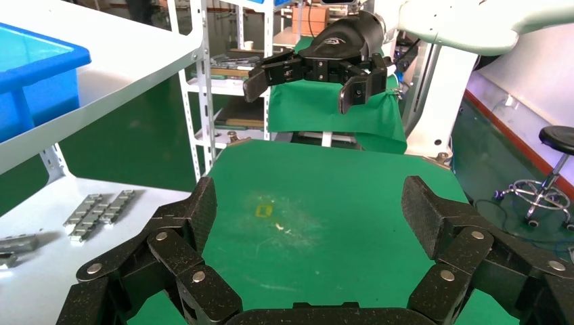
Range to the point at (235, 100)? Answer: The point at (235, 100) sits about 202.7 cm away.
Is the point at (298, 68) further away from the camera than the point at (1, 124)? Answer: Yep.
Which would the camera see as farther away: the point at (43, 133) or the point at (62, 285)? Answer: The point at (62, 285), by depth.
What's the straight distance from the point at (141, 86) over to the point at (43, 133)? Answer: Approximately 16.4 cm.
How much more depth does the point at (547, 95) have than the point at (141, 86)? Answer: 202.9 cm.
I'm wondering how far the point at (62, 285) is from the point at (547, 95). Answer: 332.3 cm
